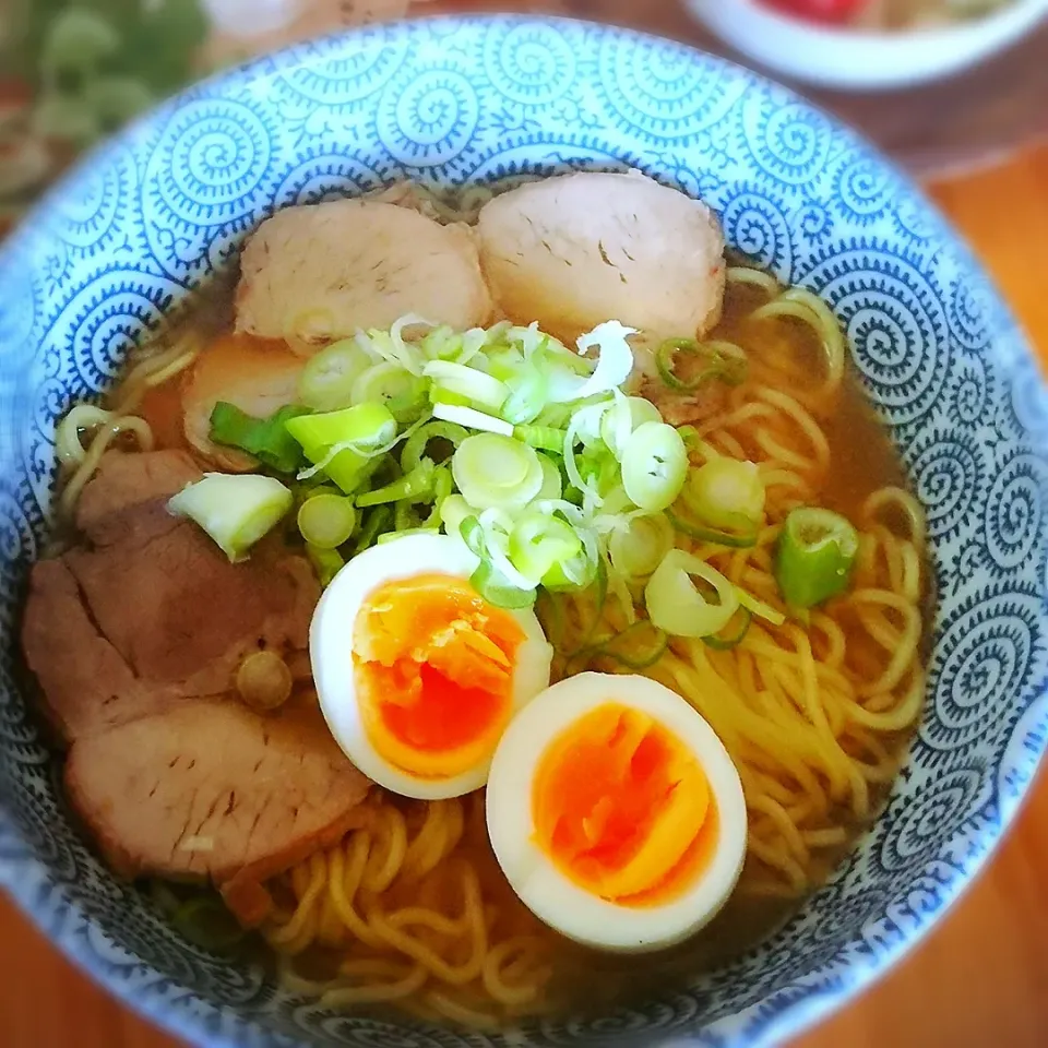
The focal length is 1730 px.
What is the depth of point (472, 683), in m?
0.306
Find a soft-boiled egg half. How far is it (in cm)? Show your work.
Position in the image: (616, 813)
Edge pixels: (555, 685), (679, 940)
Size in the image = √((679 - 555)² + (940 - 685)²) = 284 px
True size ≈ 4.9 cm
Distance from the camera = focal length · true size / size in the image = 1730 · 4.9 / 284 = 29.8 cm
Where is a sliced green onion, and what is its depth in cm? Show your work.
Position in the image: (234, 508)
Edge pixels: (167, 507), (288, 509)
Size in the image = √((288 - 167)² + (509 - 507)²) = 121 px
True size ≈ 2.2 cm
Distance from the camera = focal length · true size / size in the image = 1730 · 2.2 / 121 = 31.5 cm
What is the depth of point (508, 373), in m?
0.320
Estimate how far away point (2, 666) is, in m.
0.311
